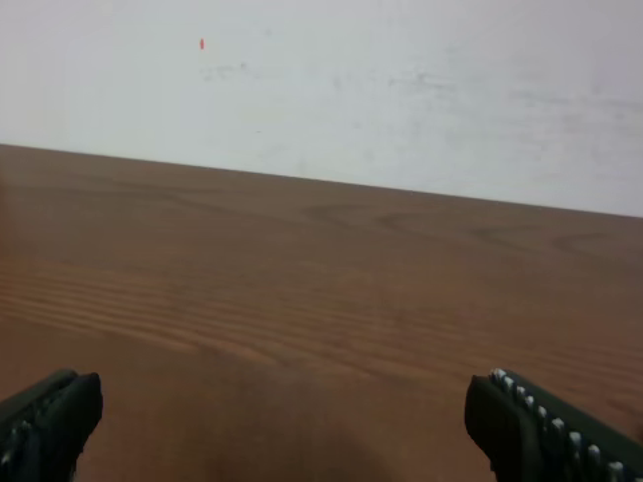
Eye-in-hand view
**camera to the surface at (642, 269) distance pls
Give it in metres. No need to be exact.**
0.50 metres from the camera.

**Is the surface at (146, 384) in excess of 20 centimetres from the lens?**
yes

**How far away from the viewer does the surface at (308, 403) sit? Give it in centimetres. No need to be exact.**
I'd estimate 30 centimetres.

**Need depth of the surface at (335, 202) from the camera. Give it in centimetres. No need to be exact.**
I'd say 56 centimetres.

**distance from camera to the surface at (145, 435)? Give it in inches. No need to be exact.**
That's 10 inches.

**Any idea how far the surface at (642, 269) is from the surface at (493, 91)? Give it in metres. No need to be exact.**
~0.26 metres

